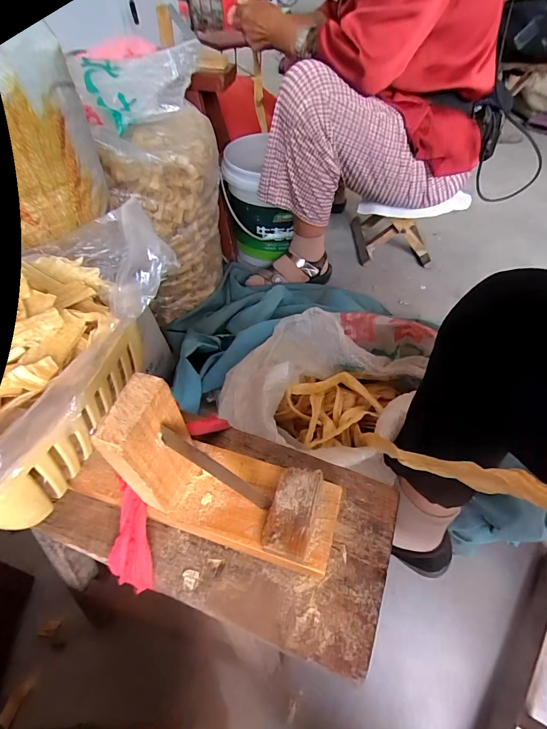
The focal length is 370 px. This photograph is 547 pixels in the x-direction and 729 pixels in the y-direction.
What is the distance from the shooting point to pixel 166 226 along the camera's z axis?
2.210ft

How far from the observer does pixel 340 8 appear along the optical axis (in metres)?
0.76

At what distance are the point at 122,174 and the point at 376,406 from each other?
0.55m

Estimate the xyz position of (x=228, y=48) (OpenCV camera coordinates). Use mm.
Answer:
(-213, -1498, 1764)

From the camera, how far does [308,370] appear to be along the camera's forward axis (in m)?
0.61

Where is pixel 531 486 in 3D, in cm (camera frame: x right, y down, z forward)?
(13.7, 6.5, 19.7)

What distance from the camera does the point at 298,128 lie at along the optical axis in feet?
2.20

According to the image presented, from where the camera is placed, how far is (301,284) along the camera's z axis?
0.92 m

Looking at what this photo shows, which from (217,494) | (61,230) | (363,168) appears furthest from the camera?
(363,168)

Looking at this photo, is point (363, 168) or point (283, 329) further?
point (363, 168)

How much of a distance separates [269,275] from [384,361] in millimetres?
436

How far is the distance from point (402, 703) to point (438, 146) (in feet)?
2.96

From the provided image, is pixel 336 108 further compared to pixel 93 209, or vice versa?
pixel 336 108

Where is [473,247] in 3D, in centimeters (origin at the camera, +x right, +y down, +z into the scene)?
(63.4, -37.1, 118.1)

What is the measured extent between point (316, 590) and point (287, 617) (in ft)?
0.08

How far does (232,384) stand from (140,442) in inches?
14.98

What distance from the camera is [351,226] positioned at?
1.21 m

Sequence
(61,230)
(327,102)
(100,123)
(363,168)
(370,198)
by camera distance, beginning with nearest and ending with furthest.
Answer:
(61,230) < (100,123) < (327,102) < (363,168) < (370,198)

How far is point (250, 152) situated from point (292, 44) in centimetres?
29.9

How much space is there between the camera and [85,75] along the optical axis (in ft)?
2.02

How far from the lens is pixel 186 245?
2.402 ft

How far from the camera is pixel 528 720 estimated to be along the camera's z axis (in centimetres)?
44.0
